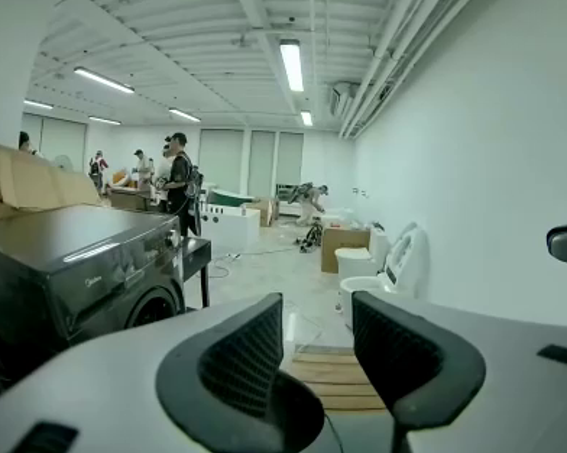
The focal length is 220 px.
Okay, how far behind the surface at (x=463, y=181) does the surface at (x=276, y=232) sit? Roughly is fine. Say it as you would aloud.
Three hundred fifty-three centimetres

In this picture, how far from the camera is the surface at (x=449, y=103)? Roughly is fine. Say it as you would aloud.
One hundred sixteen centimetres

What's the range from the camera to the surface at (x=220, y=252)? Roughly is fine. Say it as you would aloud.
Three hundred forty-three centimetres

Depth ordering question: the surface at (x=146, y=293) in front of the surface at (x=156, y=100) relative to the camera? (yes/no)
Yes

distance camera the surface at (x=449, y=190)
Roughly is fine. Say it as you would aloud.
One hundred twenty-four centimetres

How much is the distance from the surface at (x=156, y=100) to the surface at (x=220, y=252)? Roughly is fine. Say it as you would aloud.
Three hundred fifty-six centimetres

